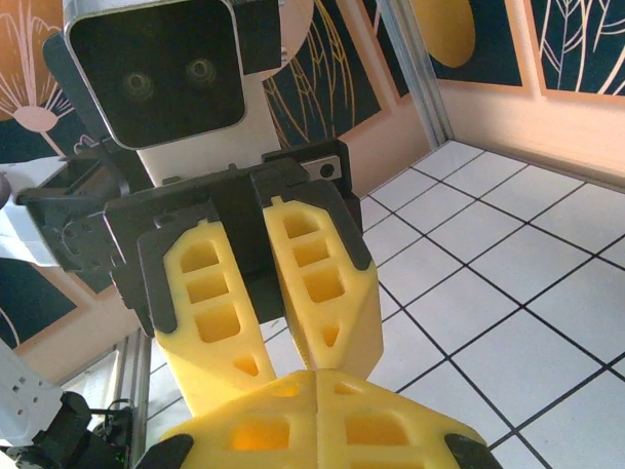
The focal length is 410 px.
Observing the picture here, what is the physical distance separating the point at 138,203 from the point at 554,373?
396mm

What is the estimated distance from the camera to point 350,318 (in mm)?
104

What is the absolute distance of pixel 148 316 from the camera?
160mm

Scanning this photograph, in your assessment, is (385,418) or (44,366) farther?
(44,366)

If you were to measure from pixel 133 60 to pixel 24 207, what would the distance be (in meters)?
0.17

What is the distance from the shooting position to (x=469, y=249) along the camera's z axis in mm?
549

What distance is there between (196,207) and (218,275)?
35mm

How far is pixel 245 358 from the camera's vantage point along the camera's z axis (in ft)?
0.33

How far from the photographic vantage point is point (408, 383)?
438 mm

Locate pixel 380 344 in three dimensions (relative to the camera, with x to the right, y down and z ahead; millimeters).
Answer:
(20, 32, 118)

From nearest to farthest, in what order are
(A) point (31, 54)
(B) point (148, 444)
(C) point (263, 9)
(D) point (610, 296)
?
(C) point (263, 9), (D) point (610, 296), (B) point (148, 444), (A) point (31, 54)

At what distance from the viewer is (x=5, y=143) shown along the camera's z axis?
24.70 inches

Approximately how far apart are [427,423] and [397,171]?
83.4cm

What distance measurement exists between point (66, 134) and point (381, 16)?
1.892ft

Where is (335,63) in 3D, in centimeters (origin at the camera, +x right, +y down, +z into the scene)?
(4.1, -31.2, 74.2)

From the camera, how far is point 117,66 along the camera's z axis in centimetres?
11.5

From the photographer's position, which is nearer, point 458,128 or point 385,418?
point 385,418

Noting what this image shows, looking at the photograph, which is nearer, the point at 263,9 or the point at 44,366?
the point at 263,9

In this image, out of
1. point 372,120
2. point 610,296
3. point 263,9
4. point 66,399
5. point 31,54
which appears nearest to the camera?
point 263,9

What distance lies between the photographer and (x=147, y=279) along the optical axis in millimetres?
115

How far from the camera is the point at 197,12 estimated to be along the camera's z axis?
0.11 meters

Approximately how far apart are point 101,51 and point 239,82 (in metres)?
0.04

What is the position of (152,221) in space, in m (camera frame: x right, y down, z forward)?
(-0.056, -0.005, 0.141)
